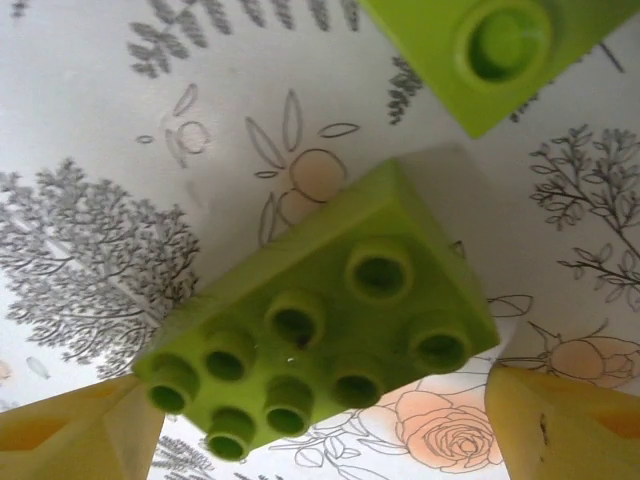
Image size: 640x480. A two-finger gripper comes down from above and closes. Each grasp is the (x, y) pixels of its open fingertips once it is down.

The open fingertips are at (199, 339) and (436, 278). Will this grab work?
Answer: No

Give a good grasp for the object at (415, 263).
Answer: [[242, 134], [470, 382]]

